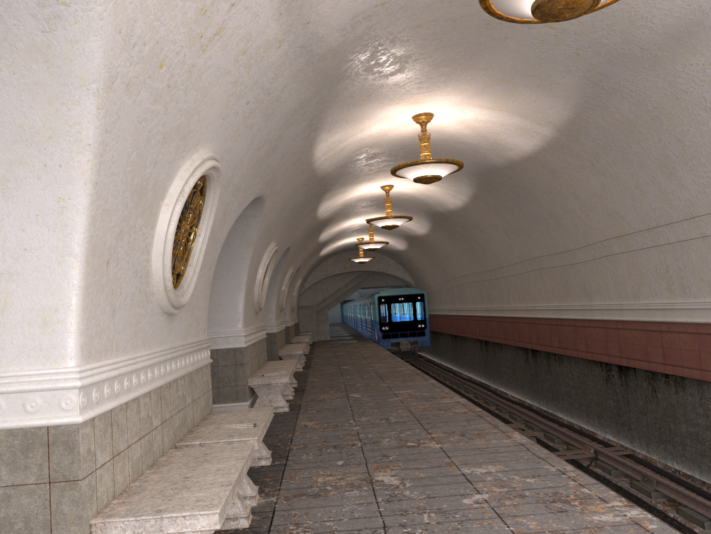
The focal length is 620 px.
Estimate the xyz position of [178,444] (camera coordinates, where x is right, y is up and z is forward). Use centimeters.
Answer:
(-132, -132, 457)

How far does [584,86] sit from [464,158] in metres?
3.92

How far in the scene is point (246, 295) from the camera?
359 inches

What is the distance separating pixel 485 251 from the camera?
1505 cm

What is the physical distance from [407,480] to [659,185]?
4.72m

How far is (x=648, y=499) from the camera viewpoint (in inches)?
282

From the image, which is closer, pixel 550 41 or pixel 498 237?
pixel 550 41

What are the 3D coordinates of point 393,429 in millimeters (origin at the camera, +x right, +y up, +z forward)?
(436, -1869, 7100)

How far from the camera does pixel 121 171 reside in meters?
3.17

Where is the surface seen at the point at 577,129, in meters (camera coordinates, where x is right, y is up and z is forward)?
(2.77, 1.71, 7.68)

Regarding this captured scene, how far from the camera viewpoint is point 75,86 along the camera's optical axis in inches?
102

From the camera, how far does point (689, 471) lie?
7.85m

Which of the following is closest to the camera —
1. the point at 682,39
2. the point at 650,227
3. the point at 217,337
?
the point at 682,39

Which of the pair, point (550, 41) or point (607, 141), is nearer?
point (550, 41)

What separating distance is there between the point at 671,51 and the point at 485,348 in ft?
41.9

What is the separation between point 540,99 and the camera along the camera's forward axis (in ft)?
24.3

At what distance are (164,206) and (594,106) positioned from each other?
5.14m

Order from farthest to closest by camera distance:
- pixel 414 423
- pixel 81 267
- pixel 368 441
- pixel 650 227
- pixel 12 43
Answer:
1. pixel 650 227
2. pixel 414 423
3. pixel 368 441
4. pixel 81 267
5. pixel 12 43

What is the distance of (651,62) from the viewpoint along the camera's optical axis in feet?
18.9

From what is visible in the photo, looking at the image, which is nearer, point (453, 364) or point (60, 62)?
point (60, 62)

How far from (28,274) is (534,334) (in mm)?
11562

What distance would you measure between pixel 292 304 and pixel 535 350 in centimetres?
1067

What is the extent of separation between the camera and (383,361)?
16.1 meters
